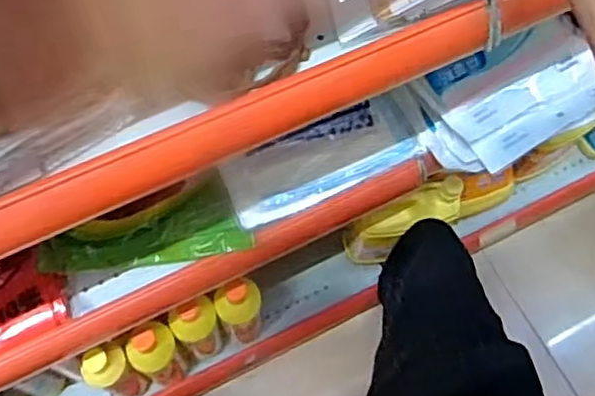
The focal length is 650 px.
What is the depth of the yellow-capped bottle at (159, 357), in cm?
88.3
